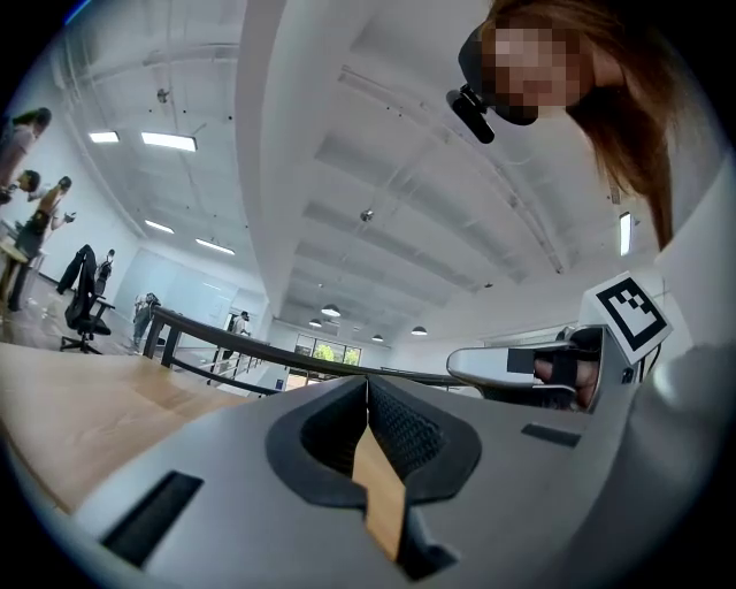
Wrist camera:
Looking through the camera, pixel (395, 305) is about 6.72 meters away.
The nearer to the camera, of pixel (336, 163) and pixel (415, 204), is pixel (336, 163).
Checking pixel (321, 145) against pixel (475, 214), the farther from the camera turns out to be pixel (475, 214).
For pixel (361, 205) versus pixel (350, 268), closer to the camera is pixel (361, 205).
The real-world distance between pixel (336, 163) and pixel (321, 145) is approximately 0.37 meters.
